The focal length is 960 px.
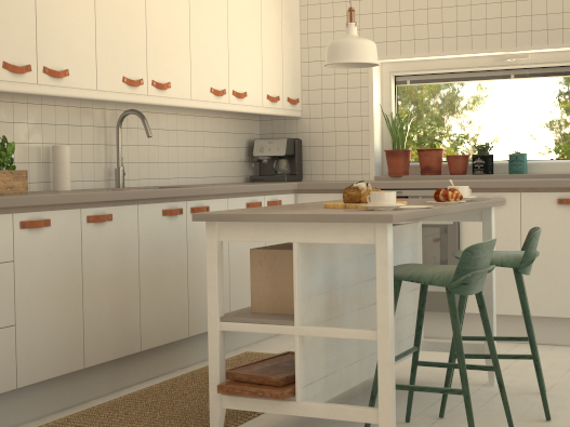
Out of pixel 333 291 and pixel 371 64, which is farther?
pixel 371 64

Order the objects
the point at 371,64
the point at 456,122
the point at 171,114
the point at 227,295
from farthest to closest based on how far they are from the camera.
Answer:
1. the point at 456,122
2. the point at 171,114
3. the point at 227,295
4. the point at 371,64

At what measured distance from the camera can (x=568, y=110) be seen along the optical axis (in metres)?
5.87

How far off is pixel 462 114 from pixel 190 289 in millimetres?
2295

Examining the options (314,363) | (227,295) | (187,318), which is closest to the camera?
(314,363)

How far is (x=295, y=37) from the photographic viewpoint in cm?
645

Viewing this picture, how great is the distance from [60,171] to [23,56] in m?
0.72

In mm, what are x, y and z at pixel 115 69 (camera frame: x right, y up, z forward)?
(-833, 709, 4771)

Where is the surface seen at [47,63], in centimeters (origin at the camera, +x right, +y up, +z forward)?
(-106, 67, 435)

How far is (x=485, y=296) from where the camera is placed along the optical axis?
172 inches

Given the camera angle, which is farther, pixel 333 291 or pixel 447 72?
pixel 447 72

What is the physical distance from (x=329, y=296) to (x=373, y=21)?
3.09 meters

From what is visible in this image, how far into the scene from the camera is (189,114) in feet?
19.5

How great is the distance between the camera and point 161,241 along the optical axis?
4741 millimetres

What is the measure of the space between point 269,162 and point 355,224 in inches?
130

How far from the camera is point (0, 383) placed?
150 inches

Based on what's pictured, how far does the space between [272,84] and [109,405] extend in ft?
8.67

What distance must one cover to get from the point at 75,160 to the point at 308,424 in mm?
1996

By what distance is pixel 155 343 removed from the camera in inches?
185

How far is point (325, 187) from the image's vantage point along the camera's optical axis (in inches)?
230

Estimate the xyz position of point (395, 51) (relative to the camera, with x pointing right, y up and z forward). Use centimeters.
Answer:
(72, 106, 621)

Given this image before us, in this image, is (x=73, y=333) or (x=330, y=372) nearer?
(x=330, y=372)

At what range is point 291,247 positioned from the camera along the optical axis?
3682 mm
